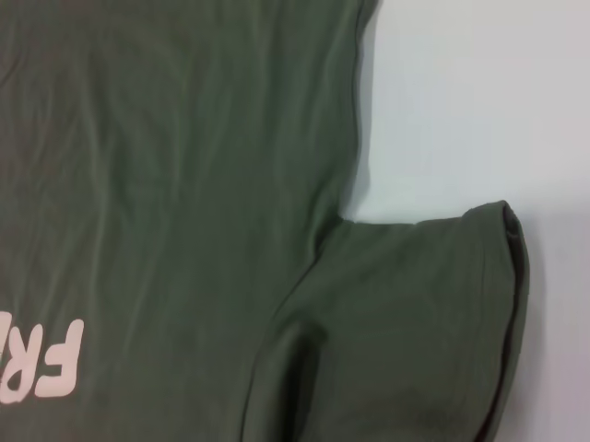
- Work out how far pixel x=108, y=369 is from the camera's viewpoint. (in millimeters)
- ~322 mm
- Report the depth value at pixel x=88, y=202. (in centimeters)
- ~39 cm
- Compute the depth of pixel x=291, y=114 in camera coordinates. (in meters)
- ~0.33 m
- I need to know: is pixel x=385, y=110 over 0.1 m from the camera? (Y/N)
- Y
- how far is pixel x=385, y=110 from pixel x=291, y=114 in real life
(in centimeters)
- ~6 cm
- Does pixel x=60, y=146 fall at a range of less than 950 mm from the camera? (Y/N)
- Y
